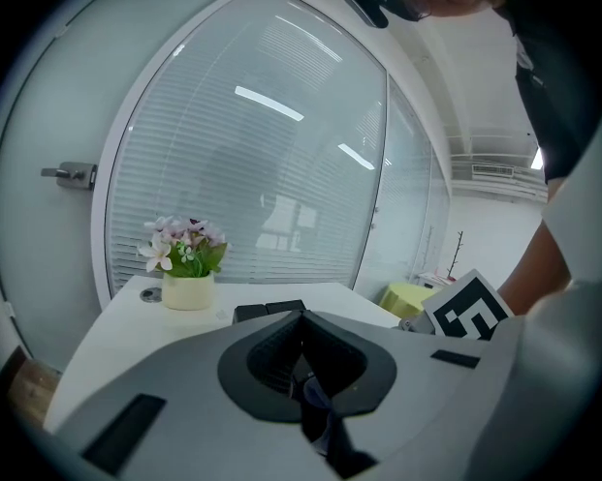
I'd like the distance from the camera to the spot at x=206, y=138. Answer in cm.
The distance from the camera to the spot at x=206, y=138 is 33.1 cm.

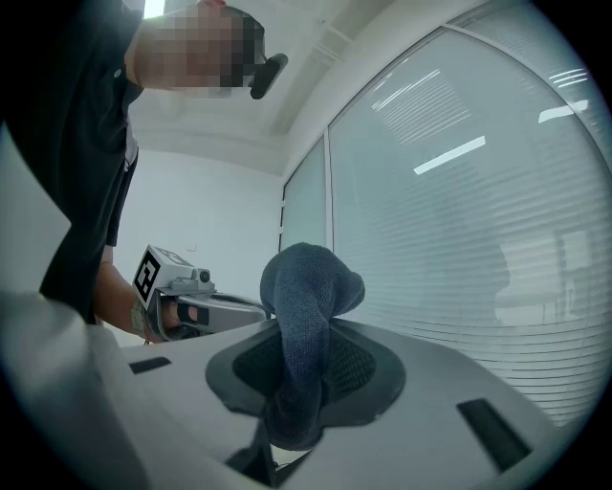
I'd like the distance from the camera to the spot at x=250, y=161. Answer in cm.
The distance from the camera to the spot at x=250, y=161 is 165.7 cm.

